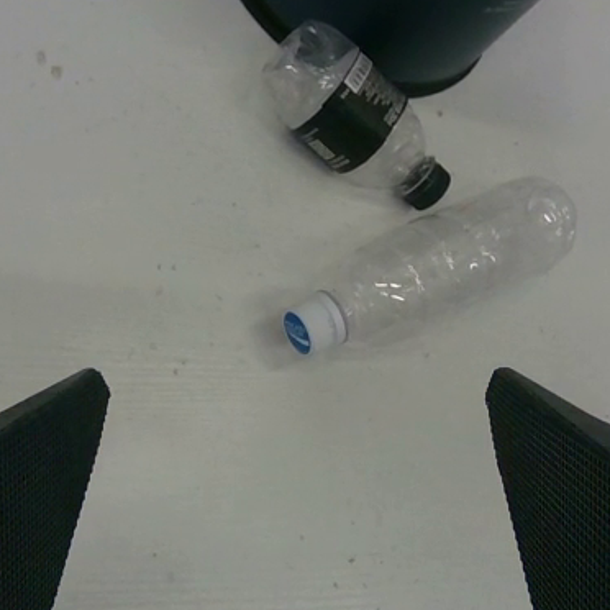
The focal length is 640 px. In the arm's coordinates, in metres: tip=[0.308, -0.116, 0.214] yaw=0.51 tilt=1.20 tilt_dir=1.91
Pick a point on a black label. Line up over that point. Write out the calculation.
Black label: pixel (358, 115)
Where the gripper would land: (143, 470)
Error right in the image ≈ 0.093 m
Error up in the image ≈ 0.195 m
Image right, in the arm's axes = (cos(yaw), sin(yaw)) = (cos(0.51), sin(0.51)) = (0.873, 0.488)
Image up, in the arm's axes = (-sin(yaw), cos(yaw)) = (-0.488, 0.873)
Move = error right × image right + error up × image up = 0.093 × (0.873, 0.488) + 0.195 × (-0.488, 0.873) = (-0.014, 0.216) m
Target = tip + move = (0.308, -0.116) + (-0.014, 0.216) = (0.294, 0.100) m
Distance to move = √((-0.014)² + 0.216²) = 0.216 m
Lined up already (within 0.02 m)? 0.216 ≥ 0.02, so no
